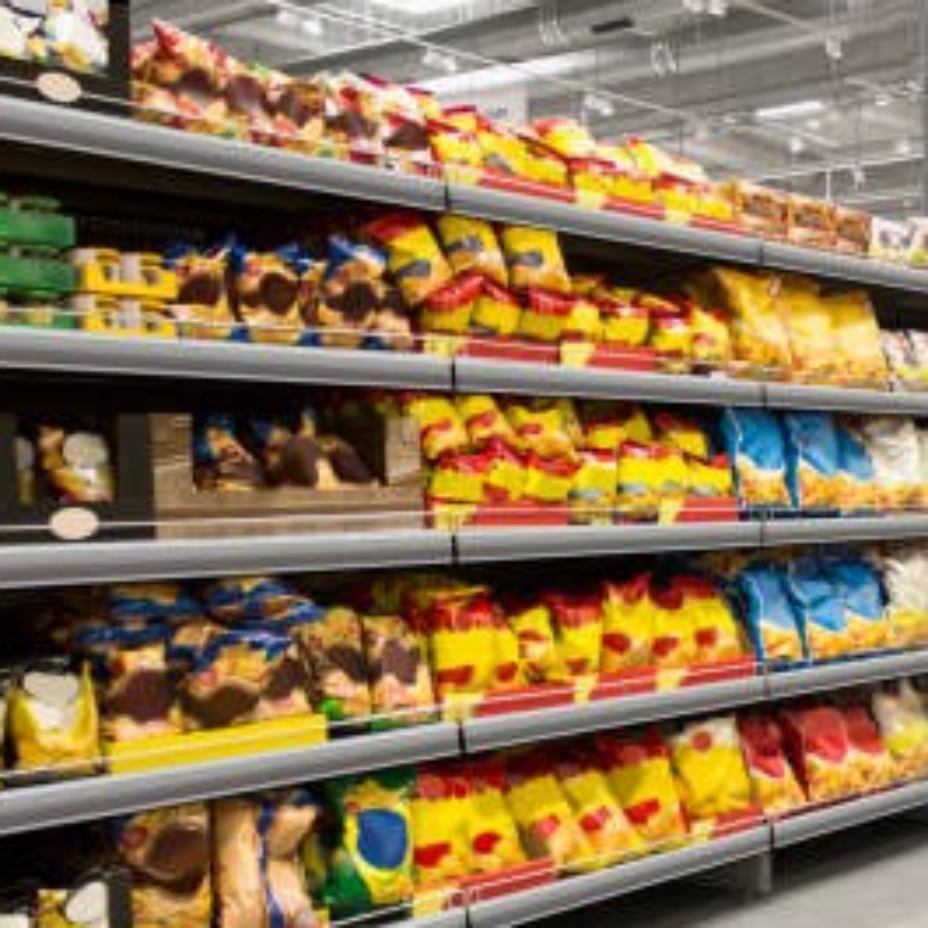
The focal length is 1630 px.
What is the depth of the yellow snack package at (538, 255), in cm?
375.0
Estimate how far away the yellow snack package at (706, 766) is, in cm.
413.5
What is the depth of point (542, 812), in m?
3.707
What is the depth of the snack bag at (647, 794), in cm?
399.4
